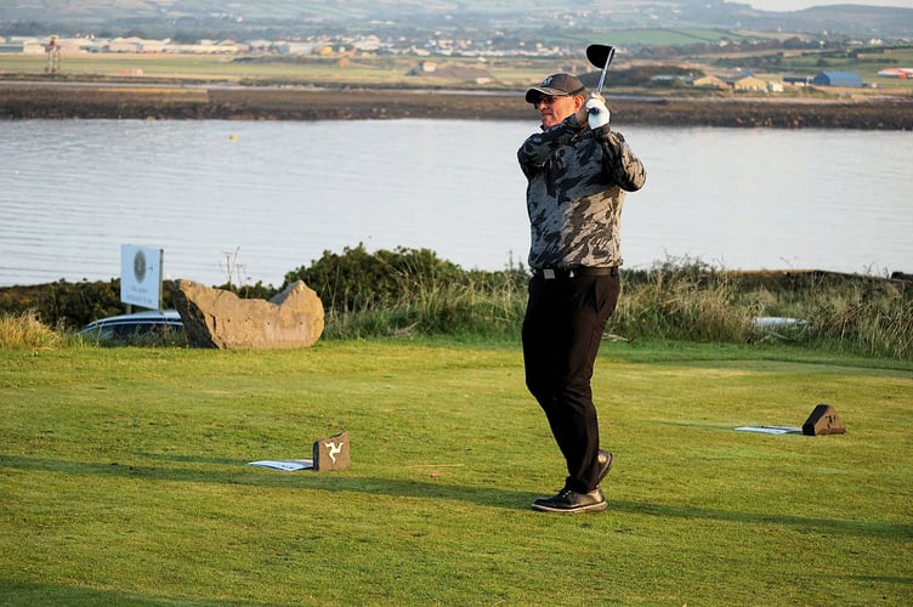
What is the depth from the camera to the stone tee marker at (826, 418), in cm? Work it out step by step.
Opposite edges: (801, 427), (845, 427)
True size across the view ~ 32.2 cm
Size in the image = 845 - 801 = 44 px
Focal length ~ 1530 px
Distance = focal length * true size / size in the image = 1530 * 32.2 / 44 = 1119.7 cm
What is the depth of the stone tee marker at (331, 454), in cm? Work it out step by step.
Opposite edges: (340, 433), (340, 470)
True size across the view ~ 22.6 cm
Size in the image = 470 - 433 = 37 px
Distance = focal length * true size / size in the image = 1530 * 22.6 / 37 = 934.5 cm
